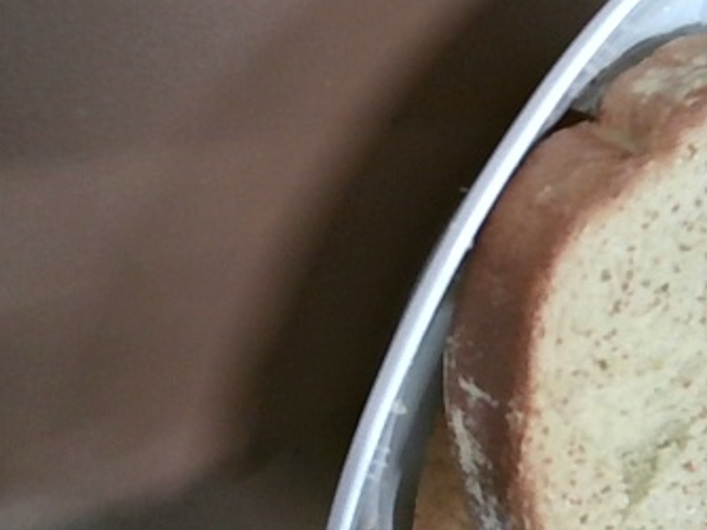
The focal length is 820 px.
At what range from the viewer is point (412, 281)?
17.2 cm

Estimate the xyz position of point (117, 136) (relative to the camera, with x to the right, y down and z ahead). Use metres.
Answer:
(-0.031, -0.017, 0.109)

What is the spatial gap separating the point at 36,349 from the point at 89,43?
0.04 meters

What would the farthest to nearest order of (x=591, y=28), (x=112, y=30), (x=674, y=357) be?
1. (x=674, y=357)
2. (x=591, y=28)
3. (x=112, y=30)

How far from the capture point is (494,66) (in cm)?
16.3

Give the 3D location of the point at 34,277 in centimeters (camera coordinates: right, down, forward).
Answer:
(-4.2, 0.2, 10.9)

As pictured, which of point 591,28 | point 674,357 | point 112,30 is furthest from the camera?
point 674,357

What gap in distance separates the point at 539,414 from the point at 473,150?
0.06m

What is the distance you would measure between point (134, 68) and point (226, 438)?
0.07 metres

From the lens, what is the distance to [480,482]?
0.447 ft

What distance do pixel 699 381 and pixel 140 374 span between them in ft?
0.34

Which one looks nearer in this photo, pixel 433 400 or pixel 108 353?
pixel 108 353

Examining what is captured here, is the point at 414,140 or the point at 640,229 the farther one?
the point at 414,140

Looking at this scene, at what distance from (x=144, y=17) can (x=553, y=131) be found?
0.07 metres

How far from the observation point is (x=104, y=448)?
0.423 ft

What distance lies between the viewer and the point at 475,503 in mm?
141

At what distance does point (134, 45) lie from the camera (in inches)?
4.15

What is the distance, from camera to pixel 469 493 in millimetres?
141

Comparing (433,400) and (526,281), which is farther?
(433,400)

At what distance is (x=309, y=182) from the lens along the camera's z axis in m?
0.14

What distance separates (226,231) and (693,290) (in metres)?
0.08

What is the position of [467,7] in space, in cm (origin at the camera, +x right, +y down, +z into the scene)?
(2.1, -4.7, 15.0)

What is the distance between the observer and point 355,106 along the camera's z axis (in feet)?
0.46
